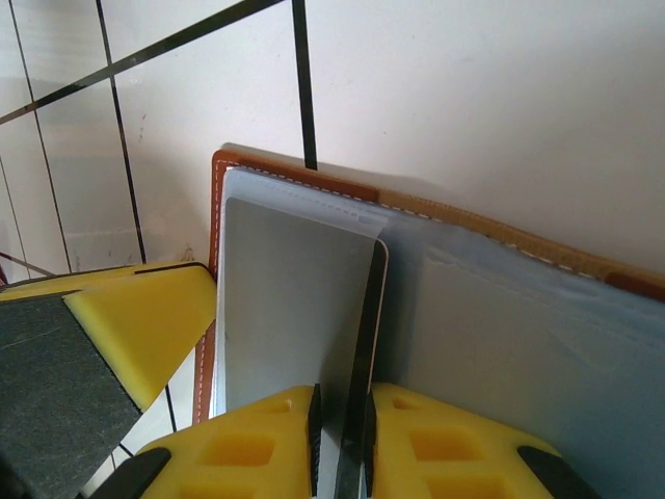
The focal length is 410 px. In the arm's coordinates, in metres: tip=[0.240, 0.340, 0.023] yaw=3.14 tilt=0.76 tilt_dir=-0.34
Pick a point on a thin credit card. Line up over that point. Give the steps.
Thin credit card: at (364, 333)
Spot straight below the gripper: (346, 402)
Gap right in the picture ≈ 0.004 m
Gap up in the picture ≈ 0.017 m
Picture right, in the arm's axes = (cos(yaw), sin(yaw)) = (cos(3.14), sin(3.14)) = (-1.000, 0.002)
Picture up, in the arm's axes = (-sin(yaw), cos(yaw)) = (-0.002, -1.000)
Move = gap right · picture right + gap up · picture up = 0.004 · (-1.000, 0.002) + 0.017 · (-0.002, -1.000) = (-0.004, -0.017) m
Target = tip + move = (0.240, 0.340) + (-0.004, -0.017) = (0.236, 0.323) m
Distance to move = √((-0.004)² + (-0.017)²) = 0.017 m
Lined up to begin with (within 0.02 m)? 0.017 < 0.02, so yes
